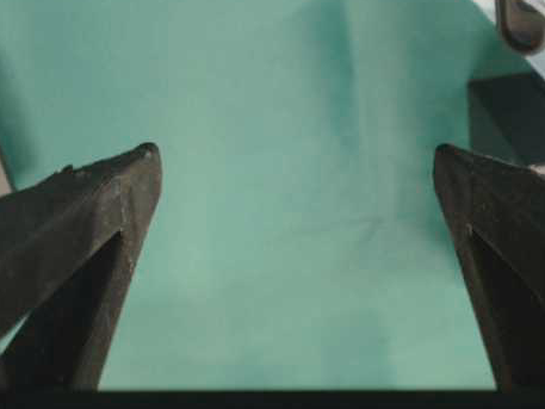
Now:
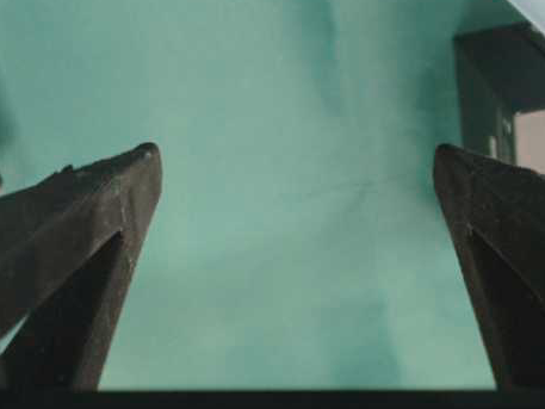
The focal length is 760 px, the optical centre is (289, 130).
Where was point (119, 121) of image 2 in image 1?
hidden
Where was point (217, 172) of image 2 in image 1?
[232, 204]
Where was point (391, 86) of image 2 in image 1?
[406, 127]
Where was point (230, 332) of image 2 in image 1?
[237, 358]
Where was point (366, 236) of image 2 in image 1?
[374, 270]
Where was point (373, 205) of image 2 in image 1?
[383, 241]
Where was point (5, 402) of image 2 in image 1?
on the gripper
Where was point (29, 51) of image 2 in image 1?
[55, 83]
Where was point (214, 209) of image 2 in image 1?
[227, 239]
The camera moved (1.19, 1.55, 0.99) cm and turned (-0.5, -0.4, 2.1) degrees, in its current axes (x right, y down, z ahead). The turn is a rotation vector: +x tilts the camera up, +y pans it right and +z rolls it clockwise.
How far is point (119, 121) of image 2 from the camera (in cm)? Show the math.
In image 1: hidden, so can't triangulate
Estimated depth ≈ 38.9 cm
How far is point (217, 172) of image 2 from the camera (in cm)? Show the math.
In image 1: (232, 204)
Lens distortion: small
Corrected for the turn = (232, 204) rotated by (0.5, 0.4, -2.1) degrees = (240, 199)
Parallax in y = 199 − 172 = 27 px
Pixels from centre = 199 − 130 = 69 px
Depth = (focal length × move down − pixels from centre × move ahead) ÷ parallax = (760 × 1.55 − 69 × 0.99) ÷ 27 = (1178 − 68.31) ÷ 27 = 1109.69 ÷ 27 = 41.1 cm
